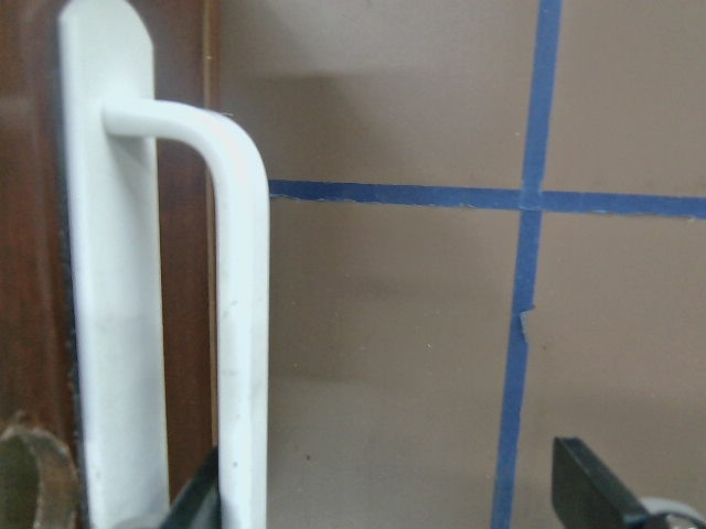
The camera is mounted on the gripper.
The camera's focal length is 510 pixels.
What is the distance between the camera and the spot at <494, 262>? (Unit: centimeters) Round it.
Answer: 25cm from the camera.
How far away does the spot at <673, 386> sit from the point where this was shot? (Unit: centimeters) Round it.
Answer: Somewhere near 24cm.
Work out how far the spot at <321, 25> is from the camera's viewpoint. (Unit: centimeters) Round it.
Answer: It's about 25cm away.
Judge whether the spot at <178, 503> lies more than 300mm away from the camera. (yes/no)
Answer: no
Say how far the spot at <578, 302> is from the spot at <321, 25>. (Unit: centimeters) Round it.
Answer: 18cm
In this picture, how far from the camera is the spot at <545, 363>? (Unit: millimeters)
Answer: Depth: 254mm.
